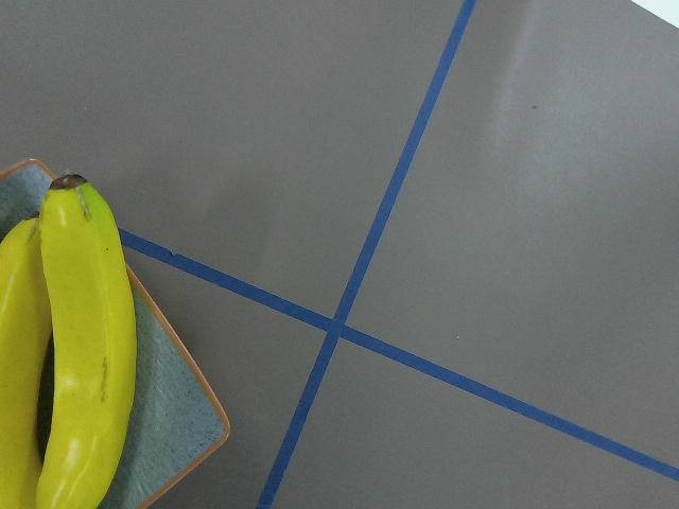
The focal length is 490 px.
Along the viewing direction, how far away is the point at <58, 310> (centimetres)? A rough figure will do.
~27 centimetres
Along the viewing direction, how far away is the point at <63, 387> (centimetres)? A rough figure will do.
~27 centimetres
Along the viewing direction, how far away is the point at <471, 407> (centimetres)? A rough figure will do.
~40 centimetres
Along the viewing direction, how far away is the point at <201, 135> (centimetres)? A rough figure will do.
~38 centimetres
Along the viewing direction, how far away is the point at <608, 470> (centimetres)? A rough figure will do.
~42 centimetres
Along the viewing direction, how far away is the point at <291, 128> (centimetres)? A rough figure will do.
~39 centimetres
